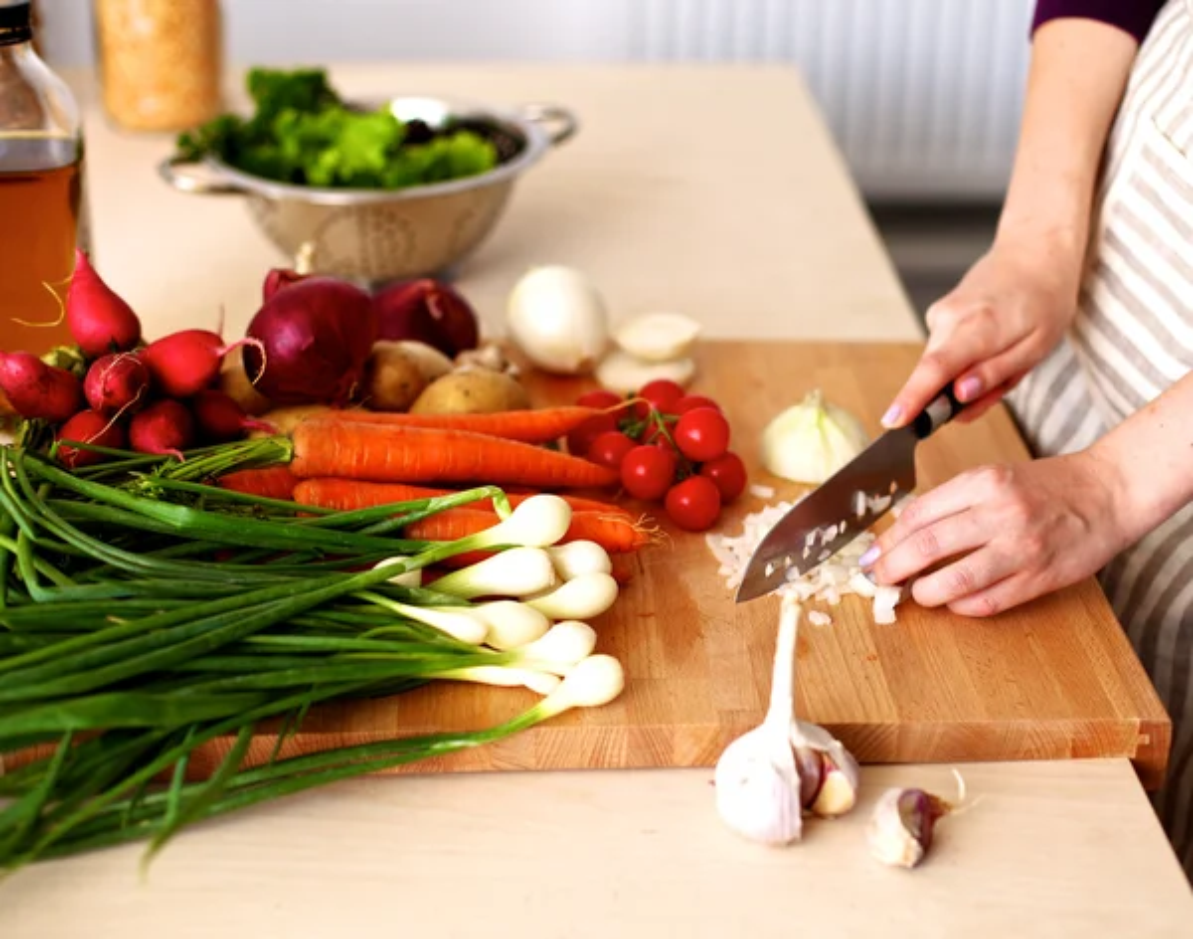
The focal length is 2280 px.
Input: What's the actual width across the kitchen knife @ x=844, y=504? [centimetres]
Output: 3.4 cm
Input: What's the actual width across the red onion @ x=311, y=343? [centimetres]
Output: 8.2 cm
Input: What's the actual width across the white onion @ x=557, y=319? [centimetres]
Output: 7.5 cm
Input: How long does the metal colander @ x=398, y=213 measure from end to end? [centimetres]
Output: 27.3 cm
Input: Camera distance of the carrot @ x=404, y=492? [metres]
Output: 1.265 m
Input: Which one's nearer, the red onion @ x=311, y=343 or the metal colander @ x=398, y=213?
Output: the red onion
